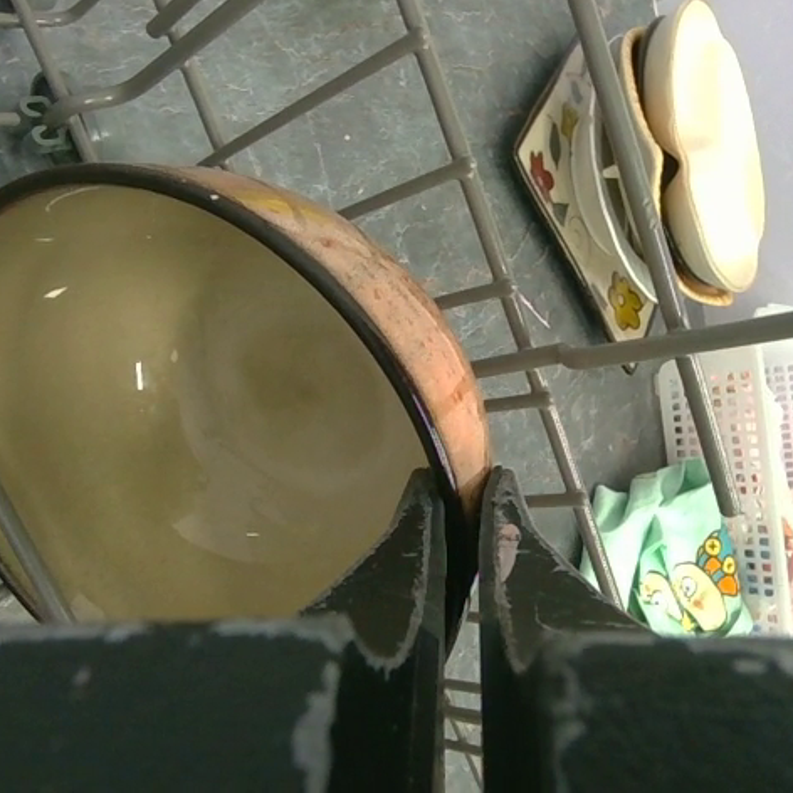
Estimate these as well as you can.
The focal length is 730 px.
Q: For the next grasp on the tan bowl at [207, 368], shift left or shift right? Tell me briefly.
A: I'd say left.
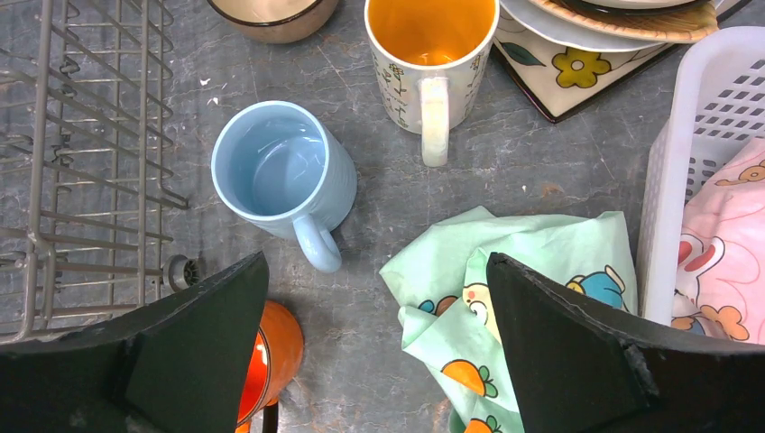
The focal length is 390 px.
Q: For the next grasp on the light-blue mug at [285, 179], shift left or shift right? Tell me briefly.
A: I'd say left.
